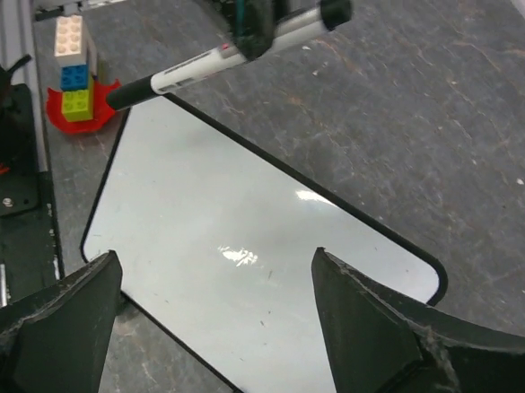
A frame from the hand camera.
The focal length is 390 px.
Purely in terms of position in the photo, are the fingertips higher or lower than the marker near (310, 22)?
lower
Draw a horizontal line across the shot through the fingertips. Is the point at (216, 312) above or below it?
below
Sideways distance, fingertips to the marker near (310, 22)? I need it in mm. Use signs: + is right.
31
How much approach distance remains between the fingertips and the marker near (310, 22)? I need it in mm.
47
